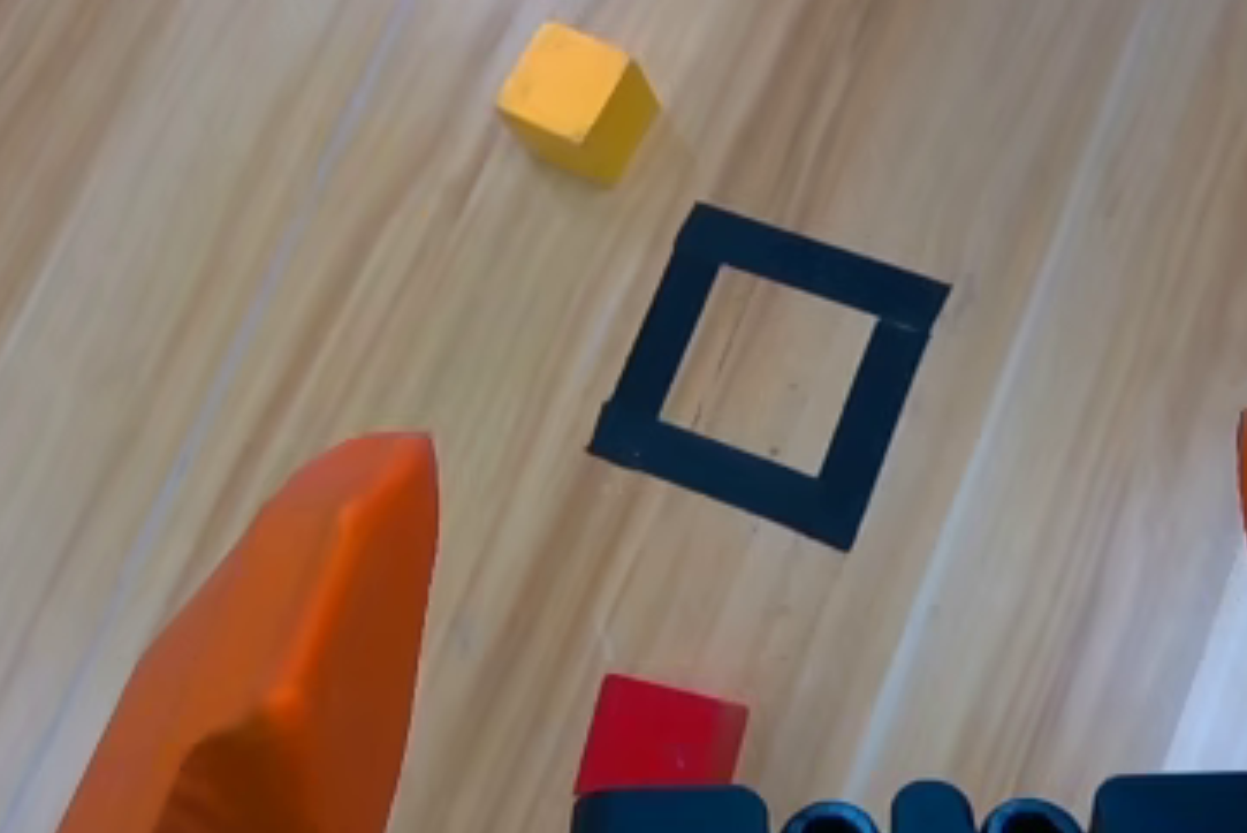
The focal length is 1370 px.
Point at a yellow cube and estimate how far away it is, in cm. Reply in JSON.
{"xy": [578, 105], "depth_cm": 48.7}
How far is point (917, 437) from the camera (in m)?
0.471
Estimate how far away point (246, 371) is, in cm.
53.2
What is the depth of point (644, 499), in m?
0.485
